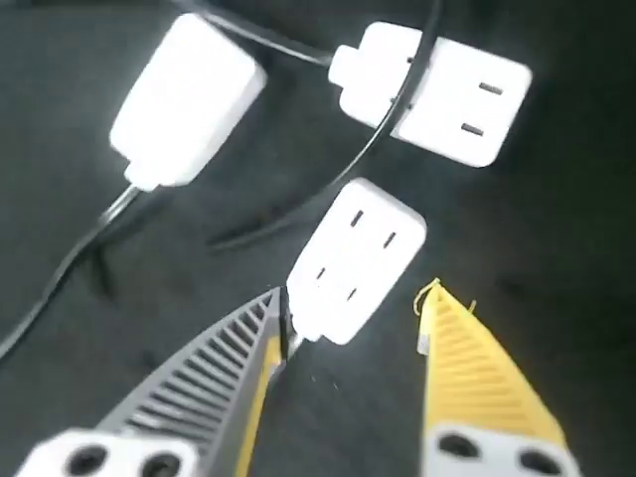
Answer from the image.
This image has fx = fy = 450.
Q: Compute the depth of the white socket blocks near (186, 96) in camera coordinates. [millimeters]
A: 146 mm.
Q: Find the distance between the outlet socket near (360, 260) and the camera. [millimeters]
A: 142 mm.
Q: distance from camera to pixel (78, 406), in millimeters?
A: 201 mm.
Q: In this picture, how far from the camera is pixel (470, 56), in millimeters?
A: 126 mm.
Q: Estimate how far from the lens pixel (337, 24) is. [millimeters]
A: 149 mm.
